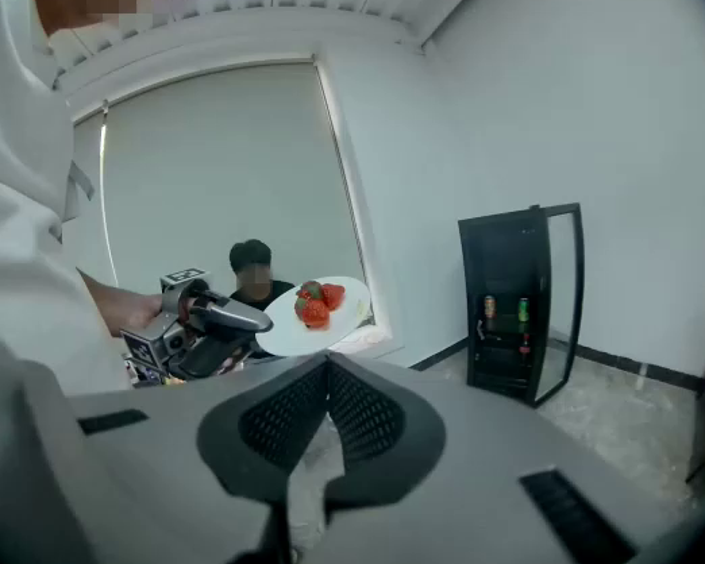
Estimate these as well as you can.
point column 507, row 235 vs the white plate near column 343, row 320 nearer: The white plate near column 343, row 320.
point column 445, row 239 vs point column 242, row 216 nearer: Point column 242, row 216.
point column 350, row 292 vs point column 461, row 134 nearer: Point column 350, row 292.
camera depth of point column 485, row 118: 111.2 cm.
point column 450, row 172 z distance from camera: 136.3 cm.
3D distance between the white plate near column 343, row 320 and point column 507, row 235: 103.6 cm.
